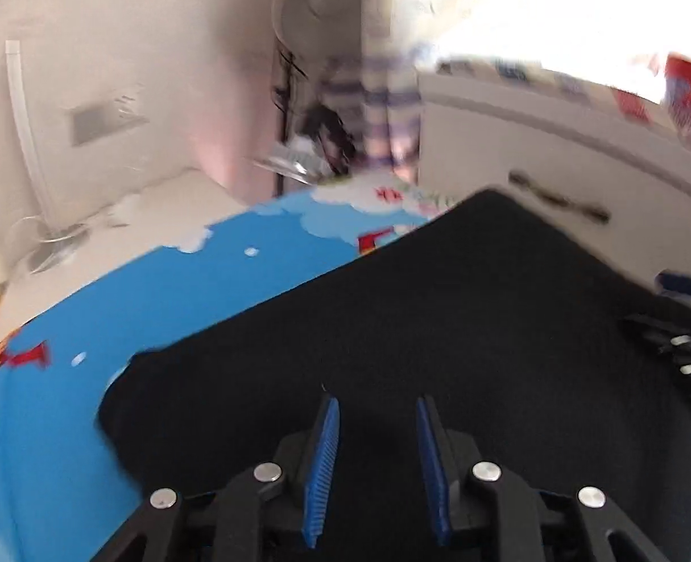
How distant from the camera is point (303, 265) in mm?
351

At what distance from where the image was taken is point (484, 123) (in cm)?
35.0

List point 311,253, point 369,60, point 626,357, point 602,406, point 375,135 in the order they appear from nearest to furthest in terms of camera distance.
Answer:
point 602,406, point 626,357, point 311,253, point 369,60, point 375,135

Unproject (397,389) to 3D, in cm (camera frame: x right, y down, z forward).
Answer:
(2.3, 4.9, 15.3)

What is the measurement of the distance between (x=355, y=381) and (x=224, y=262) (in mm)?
257

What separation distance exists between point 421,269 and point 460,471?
0.498 feet

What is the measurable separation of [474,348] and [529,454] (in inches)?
2.39

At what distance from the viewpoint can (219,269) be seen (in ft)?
1.17

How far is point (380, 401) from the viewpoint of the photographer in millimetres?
149

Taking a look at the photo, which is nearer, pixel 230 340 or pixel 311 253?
pixel 230 340

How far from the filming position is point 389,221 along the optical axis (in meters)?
0.42

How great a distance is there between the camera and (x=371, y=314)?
0.630ft

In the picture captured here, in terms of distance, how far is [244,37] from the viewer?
650mm

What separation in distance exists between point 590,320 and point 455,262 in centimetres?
9.3

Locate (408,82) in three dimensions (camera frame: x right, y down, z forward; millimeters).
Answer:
(77, -269, 415)

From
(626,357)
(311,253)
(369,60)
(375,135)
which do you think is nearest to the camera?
(626,357)

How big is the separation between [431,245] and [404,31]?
13.60 inches

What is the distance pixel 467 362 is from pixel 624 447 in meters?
0.09

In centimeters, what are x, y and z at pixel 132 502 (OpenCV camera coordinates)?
(-14.5, 13.7, 16.4)

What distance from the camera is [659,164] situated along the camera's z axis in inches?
7.84

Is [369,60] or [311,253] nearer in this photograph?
[311,253]

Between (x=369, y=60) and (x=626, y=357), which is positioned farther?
(x=369, y=60)

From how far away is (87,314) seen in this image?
312 mm
